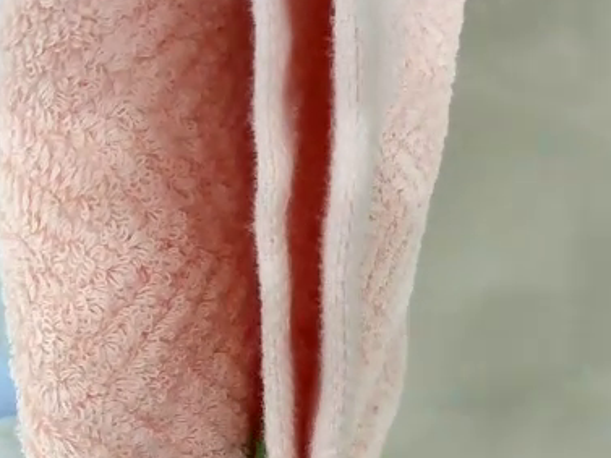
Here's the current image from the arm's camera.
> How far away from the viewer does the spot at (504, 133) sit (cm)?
49
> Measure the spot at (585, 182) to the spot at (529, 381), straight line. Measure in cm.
19
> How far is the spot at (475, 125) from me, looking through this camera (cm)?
49
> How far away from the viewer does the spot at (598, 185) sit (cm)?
47
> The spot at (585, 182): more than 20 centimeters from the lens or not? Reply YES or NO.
YES
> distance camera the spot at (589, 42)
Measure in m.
0.45
